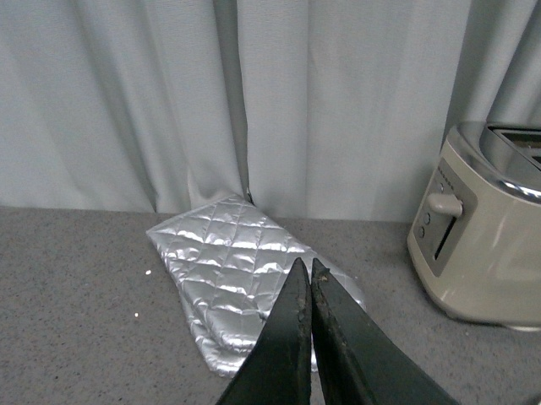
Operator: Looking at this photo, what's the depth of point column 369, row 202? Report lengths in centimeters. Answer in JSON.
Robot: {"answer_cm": 52.1}
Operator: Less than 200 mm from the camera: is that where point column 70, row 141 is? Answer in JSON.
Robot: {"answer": false}
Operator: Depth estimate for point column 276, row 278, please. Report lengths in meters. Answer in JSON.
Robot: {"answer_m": 0.380}
